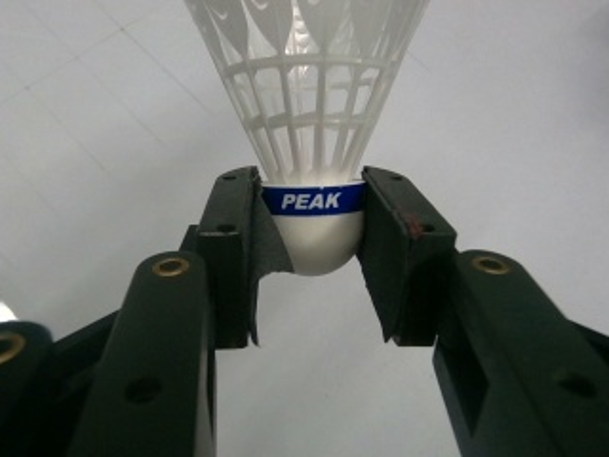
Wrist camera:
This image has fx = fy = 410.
Query: Relative to the camera, is pixel x=77, y=299 farther off than pixel x=160, y=33? (yes/no)
Result: no
Query: How far is pixel x=90, y=174 from where the picture was taken? Give it in centimeters. Roughly is fine. Don't use digits.
Result: twenty centimetres
Query: Need the farther of pixel x=99, y=206 and pixel x=512, y=42 from the camera.
Result: pixel x=512, y=42
